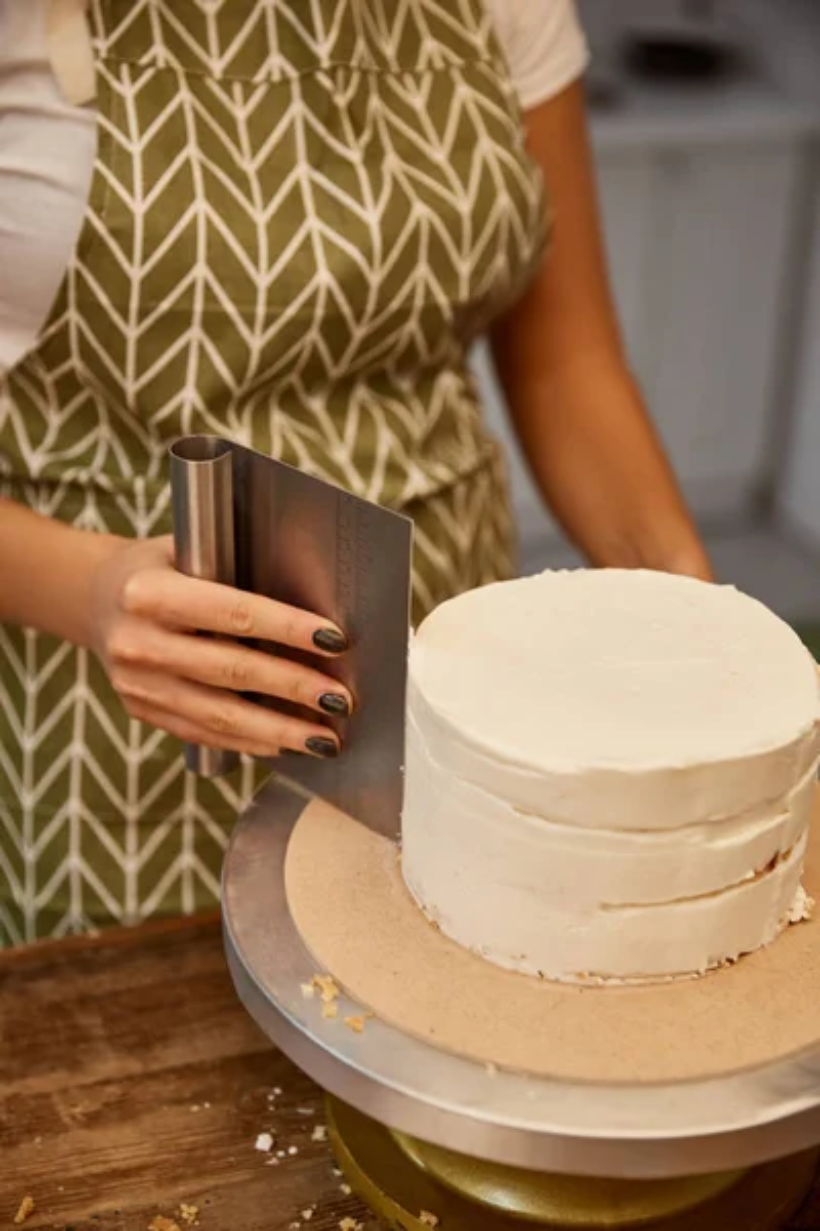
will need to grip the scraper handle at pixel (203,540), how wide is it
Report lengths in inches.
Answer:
1.0
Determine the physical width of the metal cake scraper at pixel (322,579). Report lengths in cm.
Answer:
13.0
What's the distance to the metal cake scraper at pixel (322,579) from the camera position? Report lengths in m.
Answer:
1.054
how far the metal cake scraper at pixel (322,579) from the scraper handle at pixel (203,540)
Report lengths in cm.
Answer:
5.6
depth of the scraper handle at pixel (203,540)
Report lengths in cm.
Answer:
106.3
